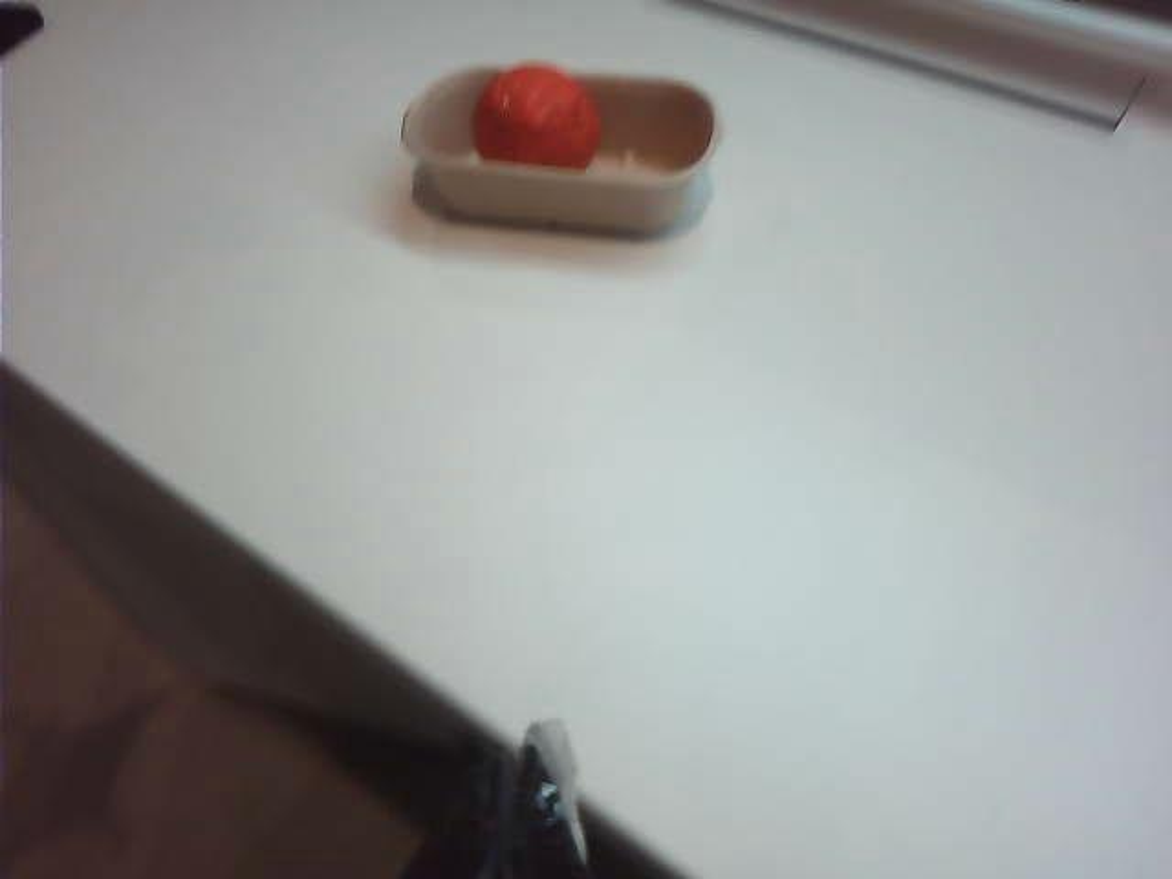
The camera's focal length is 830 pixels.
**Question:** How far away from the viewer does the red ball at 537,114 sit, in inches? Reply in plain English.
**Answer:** Roughly 19.0 in from the viewpoint.

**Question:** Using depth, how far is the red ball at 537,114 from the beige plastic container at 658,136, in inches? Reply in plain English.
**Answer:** It's about 3.9 in.

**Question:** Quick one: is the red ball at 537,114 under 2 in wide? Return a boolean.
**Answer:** false

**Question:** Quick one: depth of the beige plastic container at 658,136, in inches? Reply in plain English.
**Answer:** 21.5 in.

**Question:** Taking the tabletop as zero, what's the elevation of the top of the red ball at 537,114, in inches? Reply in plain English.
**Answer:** Its top is 2.9 in up.

